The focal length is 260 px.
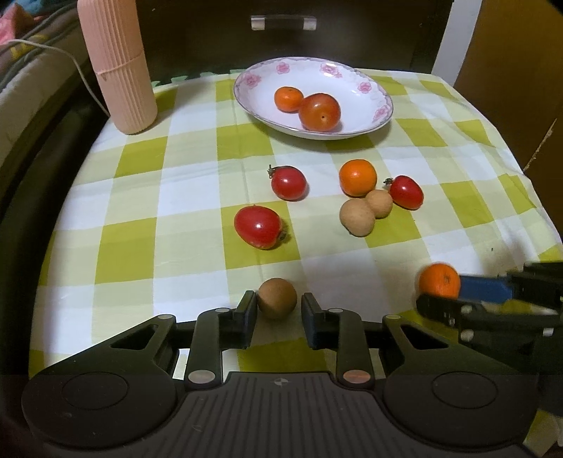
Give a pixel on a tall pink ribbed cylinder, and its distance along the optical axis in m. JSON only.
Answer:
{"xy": [117, 67], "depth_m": 0.182}

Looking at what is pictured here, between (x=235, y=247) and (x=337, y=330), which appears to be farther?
(x=235, y=247)

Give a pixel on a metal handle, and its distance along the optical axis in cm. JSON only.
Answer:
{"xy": [283, 23], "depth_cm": 27.3}

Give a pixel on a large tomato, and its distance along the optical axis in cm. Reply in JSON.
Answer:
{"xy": [319, 112], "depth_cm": 23.1}

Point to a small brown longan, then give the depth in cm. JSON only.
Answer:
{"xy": [277, 298], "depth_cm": 14.9}

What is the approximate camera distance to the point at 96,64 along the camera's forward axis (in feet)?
0.559

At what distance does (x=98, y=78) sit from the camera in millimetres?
186

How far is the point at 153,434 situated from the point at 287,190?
193 mm

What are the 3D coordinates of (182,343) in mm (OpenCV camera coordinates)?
(-39, 42, 94)

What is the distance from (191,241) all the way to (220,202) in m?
0.043

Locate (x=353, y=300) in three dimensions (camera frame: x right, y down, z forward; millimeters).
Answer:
(52, 45, 181)

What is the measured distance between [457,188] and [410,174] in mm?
61

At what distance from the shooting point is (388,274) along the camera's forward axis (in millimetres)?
193

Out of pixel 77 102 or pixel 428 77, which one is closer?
pixel 77 102

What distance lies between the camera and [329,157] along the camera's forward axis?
0.254 meters

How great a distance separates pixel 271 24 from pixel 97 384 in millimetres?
401

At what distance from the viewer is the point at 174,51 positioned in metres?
0.296

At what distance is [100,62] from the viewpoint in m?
0.169

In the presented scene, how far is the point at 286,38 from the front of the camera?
30.7cm

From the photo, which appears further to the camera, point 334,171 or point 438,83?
point 438,83

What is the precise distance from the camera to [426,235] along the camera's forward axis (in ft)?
0.696

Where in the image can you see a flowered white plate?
(372, 119)
